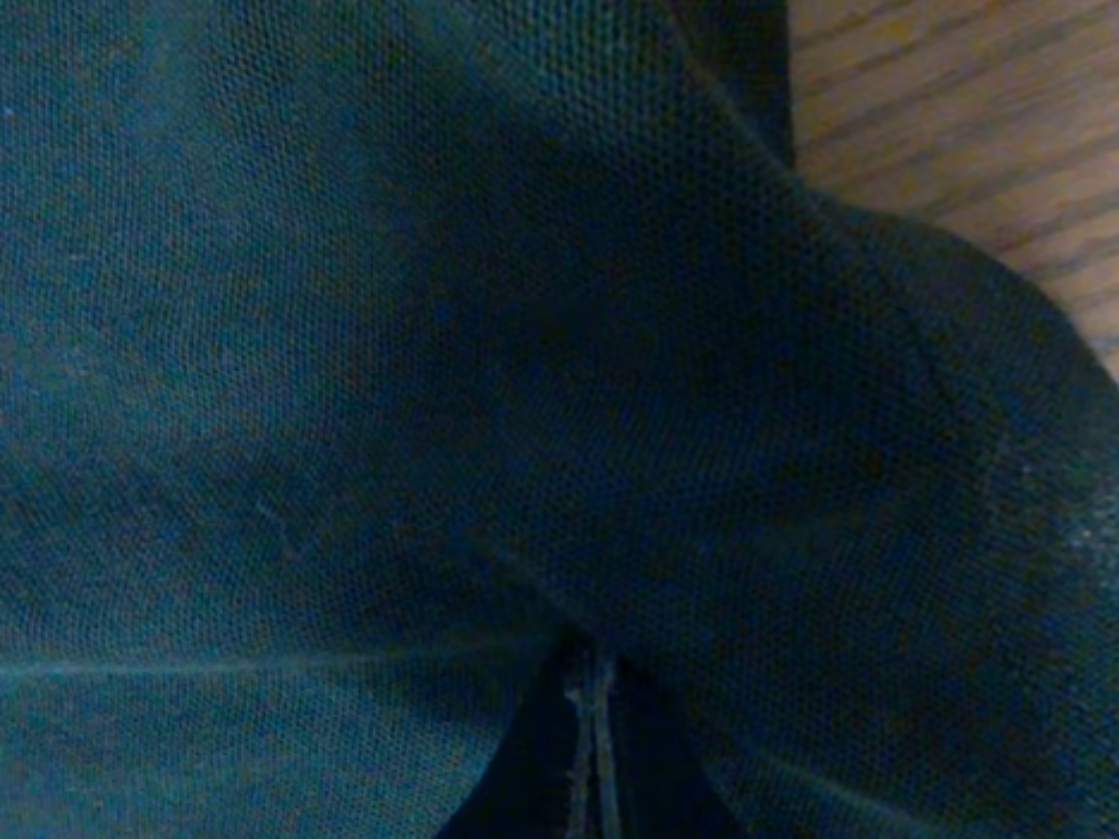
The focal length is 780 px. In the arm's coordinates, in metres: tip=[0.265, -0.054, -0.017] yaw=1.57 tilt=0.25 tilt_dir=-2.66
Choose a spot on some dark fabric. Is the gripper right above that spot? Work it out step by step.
Dark fabric: at (388, 362)
Spot straight below the gripper: (593, 701)
Error right in the picture ≈ -0.023 m
Error up in the picture ≈ 0.042 m
Picture right, in the arm's axes = (cos(yaw), sin(yaw)) = (cos(1.57), sin(1.57)) = (0.001, 1.000)
Picture up, in the arm's axes = (-sin(yaw), cos(yaw)) = (-1.000, 0.001)
Move = error right × picture right + error up × picture up = -0.023 × (0.001, 1.000) + 0.042 × (-1.000, 0.001) = (-0.042, -0.023) m
New position = tip + move = (0.265, -0.054) + (-0.042, -0.023) = (0.223, -0.077) m
Distance to move = √((-0.042)² + (-0.023)²) = 0.048 m
Lined up (within 0.02 m)? 0.048 ≥ 0.02, so no
